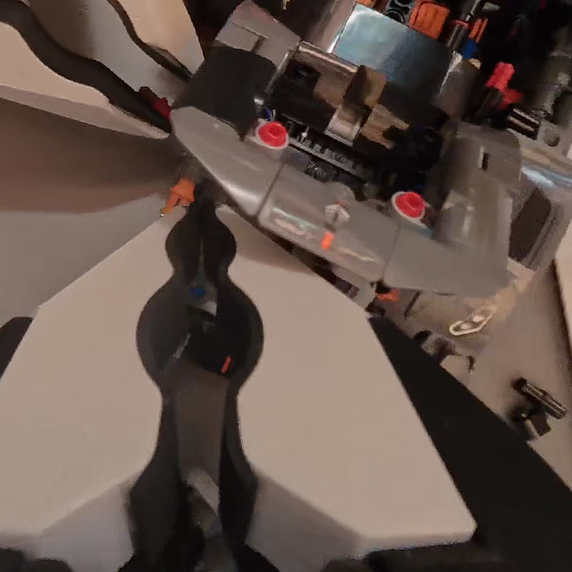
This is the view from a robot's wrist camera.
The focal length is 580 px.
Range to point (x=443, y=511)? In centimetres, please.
Looks like 7.1 centimetres.
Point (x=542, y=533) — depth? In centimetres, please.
Depth: 7.0 centimetres.
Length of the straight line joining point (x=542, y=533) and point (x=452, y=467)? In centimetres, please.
Approximately 1.1 centimetres.
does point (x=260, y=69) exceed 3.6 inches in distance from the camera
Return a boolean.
True
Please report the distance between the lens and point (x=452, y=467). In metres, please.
Roughly 0.076 metres from the viewpoint.
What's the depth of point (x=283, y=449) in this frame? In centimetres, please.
7.5 centimetres from the camera.
